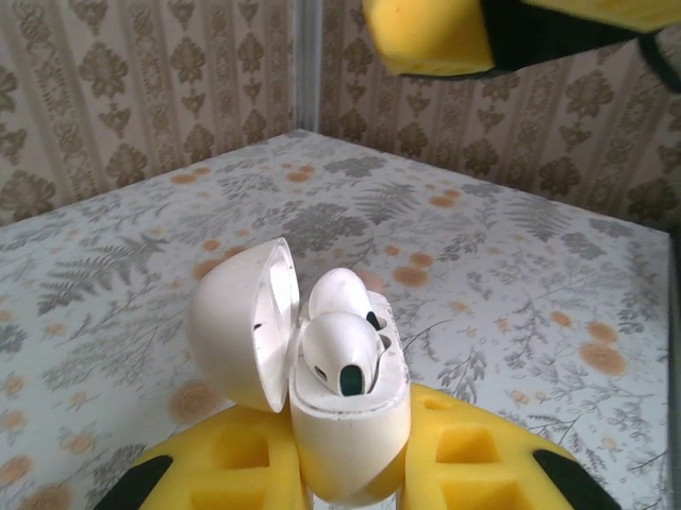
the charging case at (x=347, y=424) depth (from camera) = 6.0 centimetres
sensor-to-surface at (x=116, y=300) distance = 40.9 centimetres
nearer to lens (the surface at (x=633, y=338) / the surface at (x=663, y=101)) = the surface at (x=633, y=338)
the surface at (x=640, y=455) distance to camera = 30.3 centimetres
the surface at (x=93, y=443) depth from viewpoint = 28.4 centimetres
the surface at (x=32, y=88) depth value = 49.8 centimetres
